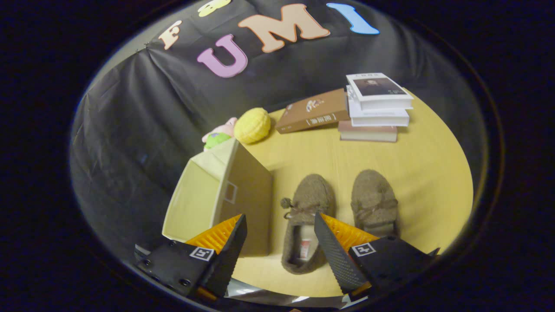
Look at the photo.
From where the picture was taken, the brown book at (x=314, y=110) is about 0.445 m away.
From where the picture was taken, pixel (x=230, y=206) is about 0.224 m away.
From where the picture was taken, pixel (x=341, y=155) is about 0.357 m away.
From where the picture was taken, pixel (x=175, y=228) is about 0.240 m away.
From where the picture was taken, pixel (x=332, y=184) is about 0.314 m away.
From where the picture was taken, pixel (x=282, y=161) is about 0.444 m away.
